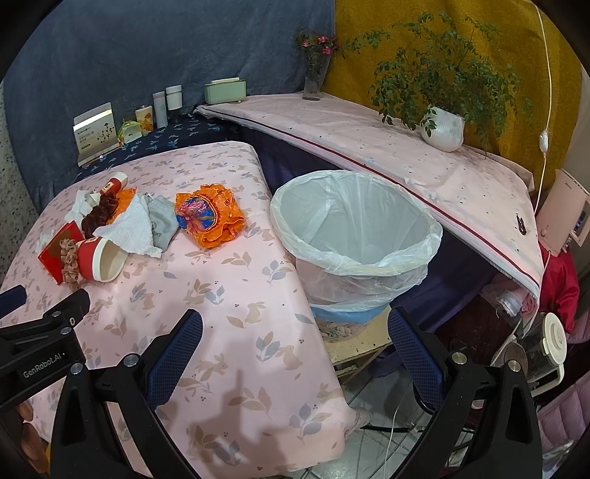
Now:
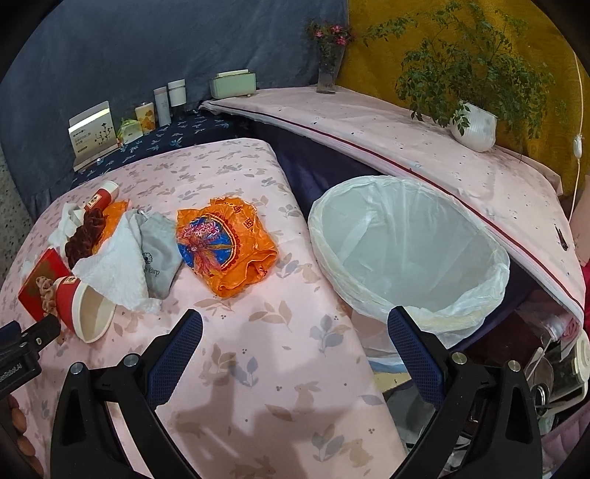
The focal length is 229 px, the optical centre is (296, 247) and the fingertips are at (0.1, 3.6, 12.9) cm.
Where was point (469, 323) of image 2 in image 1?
[390, 272]
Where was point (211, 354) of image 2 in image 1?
[193, 285]
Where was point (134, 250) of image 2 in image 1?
[145, 217]
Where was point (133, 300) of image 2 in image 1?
[143, 246]
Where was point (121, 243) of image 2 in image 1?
[135, 213]
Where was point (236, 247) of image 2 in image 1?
[217, 217]
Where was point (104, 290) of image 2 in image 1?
[121, 243]
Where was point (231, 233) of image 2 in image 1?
[214, 209]
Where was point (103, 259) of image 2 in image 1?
[120, 224]
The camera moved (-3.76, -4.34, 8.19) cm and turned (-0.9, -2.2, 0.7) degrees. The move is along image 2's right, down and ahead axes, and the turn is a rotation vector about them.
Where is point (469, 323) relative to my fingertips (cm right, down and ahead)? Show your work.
Same point in image 1: (390, 272)
Lens distortion: too large to triangulate
Depth ≈ 14.8 cm
Right of the camera ≈ 15.0 cm
Down from the camera ≈ 6.6 cm
Offset = (right, down, depth) - fingertips = (15.0, 6.6, 14.8) - (0.1, 3.6, 12.9) = (14.9, 3.0, 1.9) cm
Is that point where the fingertips would close? no
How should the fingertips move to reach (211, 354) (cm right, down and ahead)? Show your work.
Same point in image 1: (193, 285)
Lens distortion: too large to triangulate
Depth ≈ 15.3 cm
Right of the camera ≈ -6.5 cm
Down from the camera ≈ 8.2 cm
Offset = (right, down, depth) - fingertips = (-6.5, 8.2, 15.3) - (0.1, 3.6, 12.9) = (-6.6, 4.6, 2.4) cm
Is that point where the fingertips would close? no
